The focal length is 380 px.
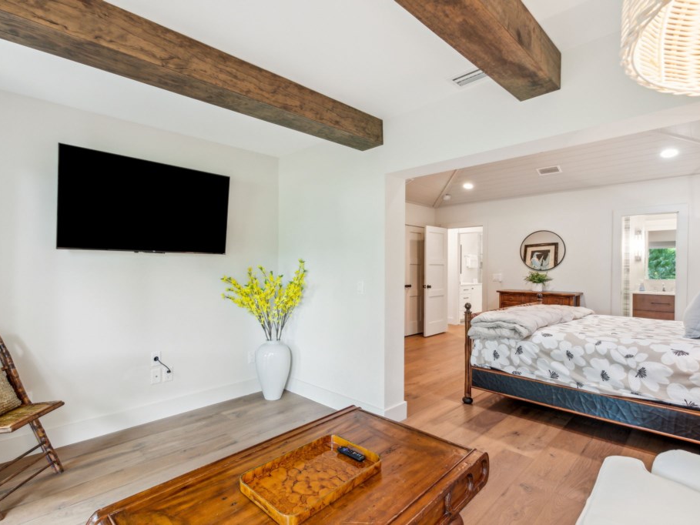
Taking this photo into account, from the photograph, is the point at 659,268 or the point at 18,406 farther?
the point at 659,268

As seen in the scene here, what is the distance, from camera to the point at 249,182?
12.2 feet

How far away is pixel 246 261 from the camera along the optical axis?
12.1 ft

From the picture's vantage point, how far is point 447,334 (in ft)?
22.5

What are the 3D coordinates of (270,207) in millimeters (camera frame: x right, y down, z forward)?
(-826, -569, 3917)

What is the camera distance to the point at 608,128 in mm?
2056

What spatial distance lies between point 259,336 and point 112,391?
4.42ft

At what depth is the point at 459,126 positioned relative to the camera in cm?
256

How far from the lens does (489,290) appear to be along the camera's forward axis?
662 centimetres

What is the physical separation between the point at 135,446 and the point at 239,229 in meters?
1.95

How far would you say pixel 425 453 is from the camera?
1.61m

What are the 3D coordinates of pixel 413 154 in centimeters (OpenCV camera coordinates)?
(47, -80, 282)

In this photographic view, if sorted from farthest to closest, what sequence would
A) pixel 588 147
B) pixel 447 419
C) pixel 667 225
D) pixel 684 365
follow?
pixel 667 225 → pixel 588 147 → pixel 447 419 → pixel 684 365

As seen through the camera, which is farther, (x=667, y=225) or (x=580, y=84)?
(x=667, y=225)

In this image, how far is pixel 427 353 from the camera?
213 inches

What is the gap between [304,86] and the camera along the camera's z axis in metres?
2.44

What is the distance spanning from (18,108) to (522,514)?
3870 mm

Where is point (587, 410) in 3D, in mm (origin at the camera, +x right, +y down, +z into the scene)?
(1749, 1096, 2854)

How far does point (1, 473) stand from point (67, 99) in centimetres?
244

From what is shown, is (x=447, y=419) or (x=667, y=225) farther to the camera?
(x=667, y=225)

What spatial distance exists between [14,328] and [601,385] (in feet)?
13.4

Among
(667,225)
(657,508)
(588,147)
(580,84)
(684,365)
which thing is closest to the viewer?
(657,508)

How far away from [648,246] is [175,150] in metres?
6.57
